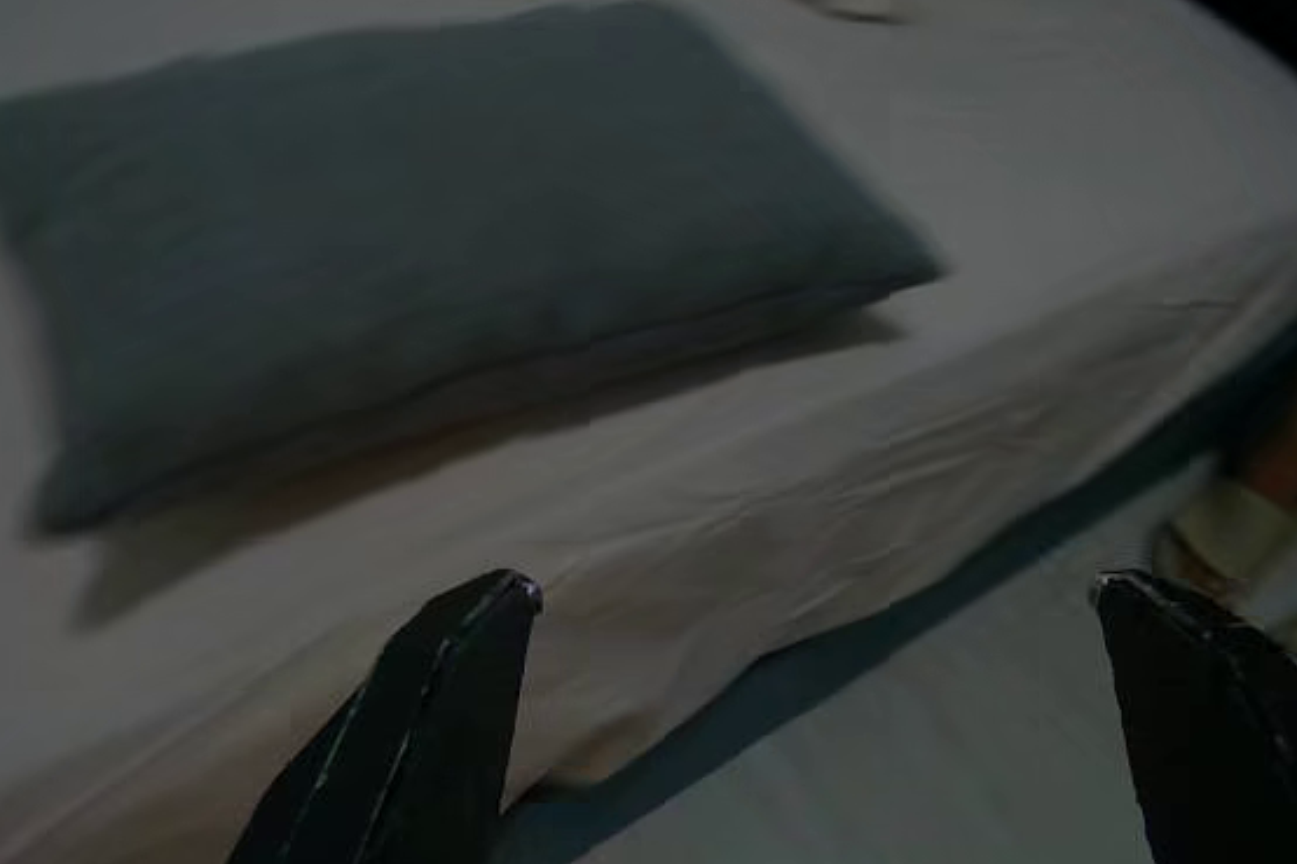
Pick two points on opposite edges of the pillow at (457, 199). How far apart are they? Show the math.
True span: about 38.5 cm
Opposite edges: (40, 315), (787, 109)
Span in pixels = sqrt((787 - 40)^2 + (315 - 109)^2) = 775 px
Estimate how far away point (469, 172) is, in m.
0.45
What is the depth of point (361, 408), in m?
0.41
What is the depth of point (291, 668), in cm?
43.6
